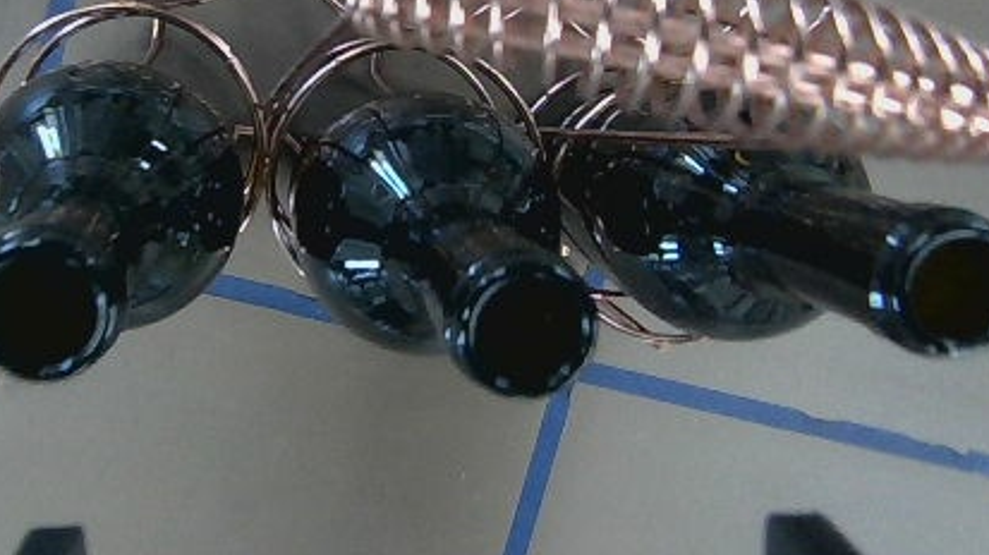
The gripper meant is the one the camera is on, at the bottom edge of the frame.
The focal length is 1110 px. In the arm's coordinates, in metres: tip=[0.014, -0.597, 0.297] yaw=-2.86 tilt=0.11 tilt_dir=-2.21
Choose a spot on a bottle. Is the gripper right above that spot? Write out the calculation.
Bottle: at (99, 257)
Where the gripper would land: (335, 331)
Offset right in the image ~ -0.050 m
Offset up in the image ~ 0.036 m
Image right, in the arm's axes = (cos(yaw), sin(yaw)) = (cos(-2.86), sin(-2.86)) = (-0.961, -0.278)
Image up, in the arm's axes = (-sin(yaw), cos(yaw)) = (0.278, -0.961)
Move = offset right * image right + offset up * image up = -0.050 * (-0.961, -0.278) + 0.036 * (0.278, -0.961) = (0.058, -0.021) m
Goal = tip + move = (0.014, -0.597) + (0.058, -0.021) = (0.072, -0.618) m
Distance to move = sqrt(0.058**2 + (-0.021)**2) = 0.062 m
Lined up (within 0.02 m)? 0.062 >= 0.02, so no
